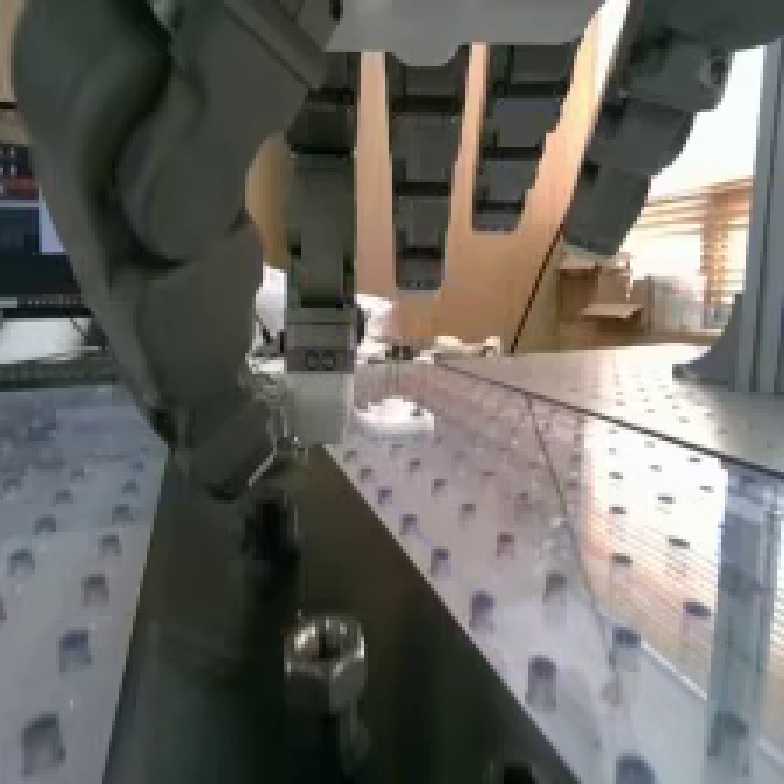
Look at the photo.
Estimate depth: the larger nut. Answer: Roughly 0.074 metres.
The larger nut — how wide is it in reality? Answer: Roughly 0.012 metres.
